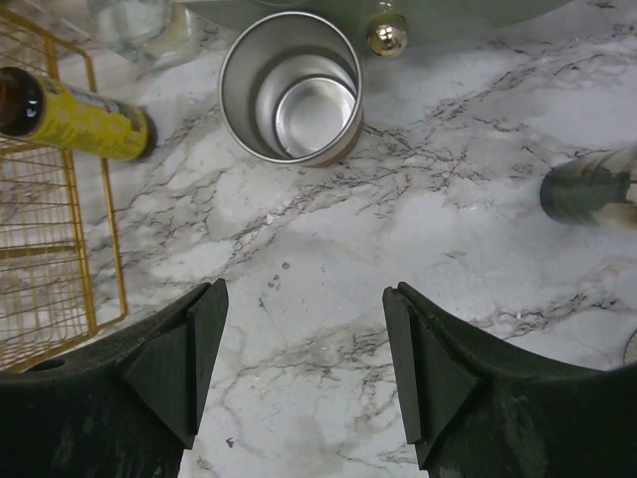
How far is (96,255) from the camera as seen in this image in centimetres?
32.5

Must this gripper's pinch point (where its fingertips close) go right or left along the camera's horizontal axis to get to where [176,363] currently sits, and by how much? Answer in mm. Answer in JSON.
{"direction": "left", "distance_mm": 31}

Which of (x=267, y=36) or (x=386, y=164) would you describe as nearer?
(x=267, y=36)

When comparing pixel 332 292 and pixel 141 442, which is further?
pixel 332 292

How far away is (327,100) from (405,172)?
0.077 metres

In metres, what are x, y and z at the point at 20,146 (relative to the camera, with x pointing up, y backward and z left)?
(0.071, -0.288, 0.225)

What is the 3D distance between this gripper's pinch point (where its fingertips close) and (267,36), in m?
0.149

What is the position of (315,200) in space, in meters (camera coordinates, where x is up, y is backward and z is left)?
(0.030, -0.289, 0.005)

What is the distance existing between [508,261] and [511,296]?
0.025 meters

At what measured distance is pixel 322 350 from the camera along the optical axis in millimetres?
298

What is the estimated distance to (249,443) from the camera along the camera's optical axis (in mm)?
316

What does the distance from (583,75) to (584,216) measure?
102 mm

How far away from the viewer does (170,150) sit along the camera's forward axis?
306mm

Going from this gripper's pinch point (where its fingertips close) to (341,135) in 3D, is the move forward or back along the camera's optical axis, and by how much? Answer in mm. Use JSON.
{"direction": "forward", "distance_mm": 52}

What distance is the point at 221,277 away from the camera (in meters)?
0.308

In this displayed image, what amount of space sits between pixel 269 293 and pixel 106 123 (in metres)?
0.161

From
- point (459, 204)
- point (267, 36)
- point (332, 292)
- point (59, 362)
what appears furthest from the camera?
point (332, 292)

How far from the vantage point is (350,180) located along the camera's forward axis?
284 mm

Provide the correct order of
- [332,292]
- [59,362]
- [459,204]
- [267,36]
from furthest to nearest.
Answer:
[332,292] → [459,204] → [267,36] → [59,362]

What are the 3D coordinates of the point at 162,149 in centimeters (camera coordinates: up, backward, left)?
(7.3, -30.7, 12.5)

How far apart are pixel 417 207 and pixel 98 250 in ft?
0.859

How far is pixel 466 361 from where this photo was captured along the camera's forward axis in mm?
75

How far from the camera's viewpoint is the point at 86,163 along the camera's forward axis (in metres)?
0.319

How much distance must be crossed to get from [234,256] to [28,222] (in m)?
0.191

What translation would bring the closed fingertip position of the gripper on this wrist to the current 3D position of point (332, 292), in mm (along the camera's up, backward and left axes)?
(-18, -144, -14)

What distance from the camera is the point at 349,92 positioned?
27.5 centimetres
